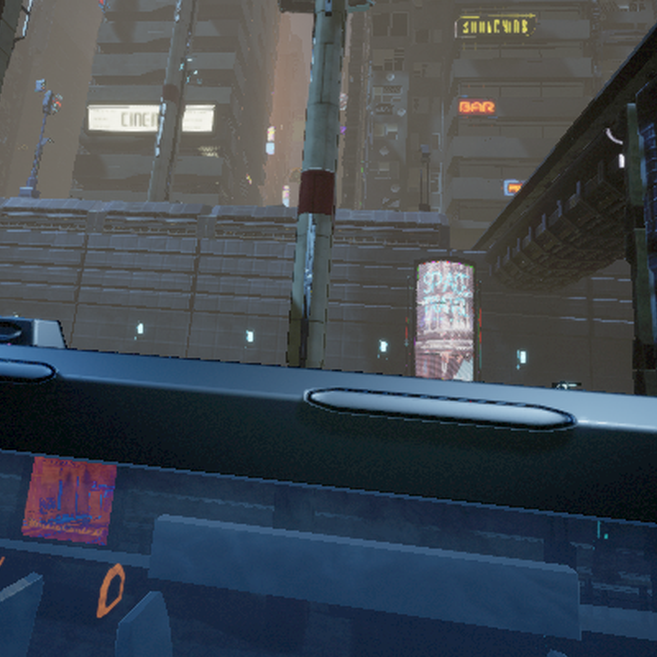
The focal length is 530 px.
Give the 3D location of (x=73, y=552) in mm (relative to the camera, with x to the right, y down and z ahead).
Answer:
(-5680, 4875, 11783)

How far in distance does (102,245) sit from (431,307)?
16480mm

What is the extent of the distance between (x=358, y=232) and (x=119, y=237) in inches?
477

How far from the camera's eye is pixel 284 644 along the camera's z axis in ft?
36.7

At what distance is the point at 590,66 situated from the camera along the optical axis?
35.6 m

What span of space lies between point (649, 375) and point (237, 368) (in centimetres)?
1214

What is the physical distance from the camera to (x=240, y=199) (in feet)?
148

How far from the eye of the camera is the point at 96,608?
1118 cm

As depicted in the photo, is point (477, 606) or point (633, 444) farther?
point (477, 606)

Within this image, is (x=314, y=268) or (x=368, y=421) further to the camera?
(x=314, y=268)

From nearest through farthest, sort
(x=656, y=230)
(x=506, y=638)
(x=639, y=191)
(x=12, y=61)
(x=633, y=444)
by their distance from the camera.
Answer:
(x=633, y=444)
(x=656, y=230)
(x=639, y=191)
(x=506, y=638)
(x=12, y=61)

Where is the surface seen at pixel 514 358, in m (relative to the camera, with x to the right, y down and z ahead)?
(8.07, 1.16, 24.36)

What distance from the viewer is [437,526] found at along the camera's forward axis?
77.2 feet

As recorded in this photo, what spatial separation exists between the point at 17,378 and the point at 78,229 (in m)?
28.2

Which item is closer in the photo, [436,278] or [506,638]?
[506,638]

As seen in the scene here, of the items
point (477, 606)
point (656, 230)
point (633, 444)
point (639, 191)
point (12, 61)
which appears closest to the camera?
point (633, 444)

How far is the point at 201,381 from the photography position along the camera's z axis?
1.37m

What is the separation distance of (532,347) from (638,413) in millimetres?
24452

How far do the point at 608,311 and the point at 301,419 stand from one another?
85.1 feet

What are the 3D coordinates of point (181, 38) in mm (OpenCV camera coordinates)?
(-9087, -17904, 29812)

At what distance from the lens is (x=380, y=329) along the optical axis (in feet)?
81.1

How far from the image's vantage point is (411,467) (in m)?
1.28

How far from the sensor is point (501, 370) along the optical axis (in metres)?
24.3
